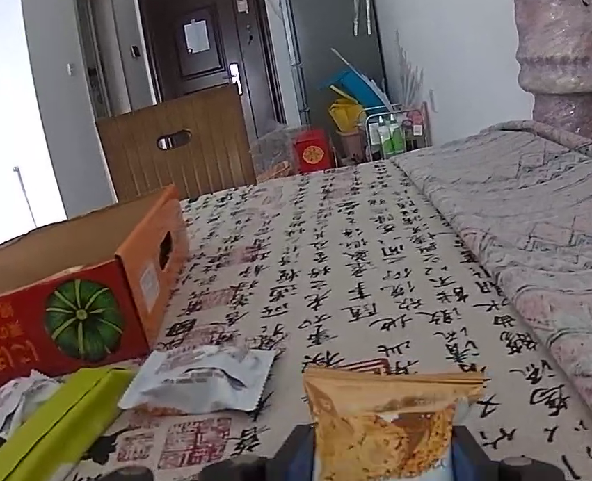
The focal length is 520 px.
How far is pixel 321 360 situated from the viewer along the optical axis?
273 mm

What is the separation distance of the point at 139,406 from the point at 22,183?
9.702ft

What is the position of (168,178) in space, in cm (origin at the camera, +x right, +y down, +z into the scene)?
(-33.0, -16.5, 130.7)

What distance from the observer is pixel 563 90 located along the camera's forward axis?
559 millimetres

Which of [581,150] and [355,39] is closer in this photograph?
[581,150]

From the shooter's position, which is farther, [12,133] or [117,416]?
[12,133]

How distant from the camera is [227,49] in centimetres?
462.8

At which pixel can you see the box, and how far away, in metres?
[31, 315], 0.310 metres

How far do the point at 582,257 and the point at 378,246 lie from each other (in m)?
0.17

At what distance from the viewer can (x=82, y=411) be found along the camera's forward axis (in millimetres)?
243

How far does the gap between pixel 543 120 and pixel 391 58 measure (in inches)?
88.90

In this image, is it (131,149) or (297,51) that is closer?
(131,149)

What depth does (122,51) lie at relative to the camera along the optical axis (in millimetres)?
4072

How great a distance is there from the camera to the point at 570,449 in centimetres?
16.5

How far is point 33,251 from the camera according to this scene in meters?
0.52

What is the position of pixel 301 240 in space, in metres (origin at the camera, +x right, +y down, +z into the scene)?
(0.005, 0.000, 0.483)

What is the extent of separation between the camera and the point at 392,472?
0.377 ft

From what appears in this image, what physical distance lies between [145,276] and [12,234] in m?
2.98

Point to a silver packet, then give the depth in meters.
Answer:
(202, 378), 0.250 meters

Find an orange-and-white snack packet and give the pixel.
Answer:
(387, 440)
